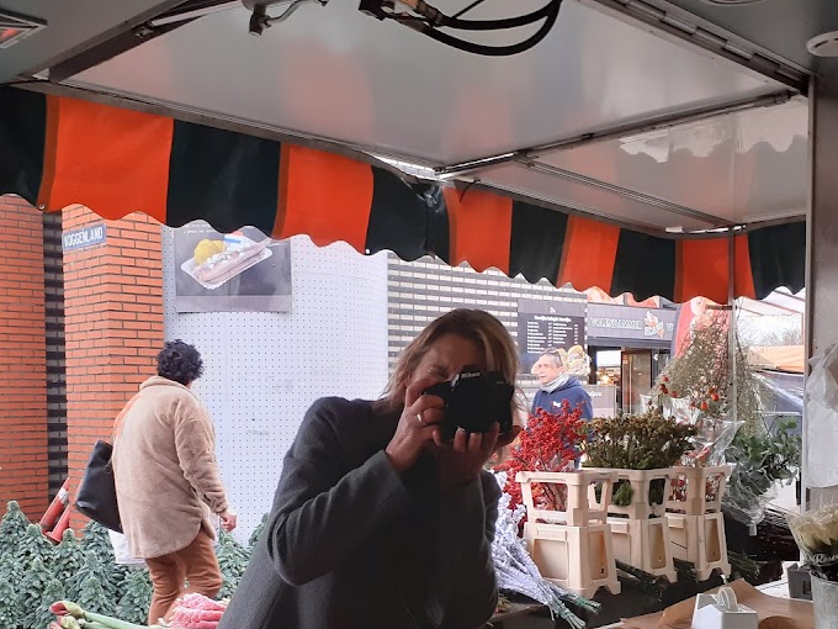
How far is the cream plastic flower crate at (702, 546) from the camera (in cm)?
386.5
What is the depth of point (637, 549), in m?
3.615
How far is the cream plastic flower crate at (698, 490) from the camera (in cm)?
384.4
